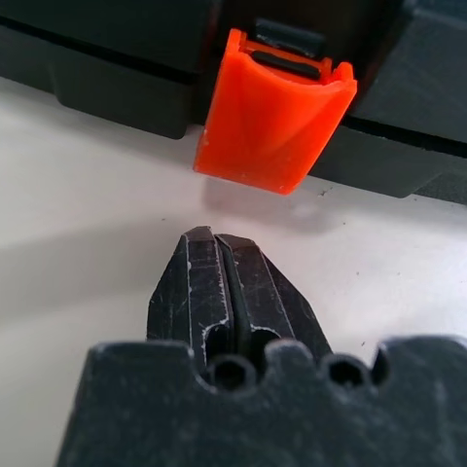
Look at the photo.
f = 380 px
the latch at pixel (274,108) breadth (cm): 2.7
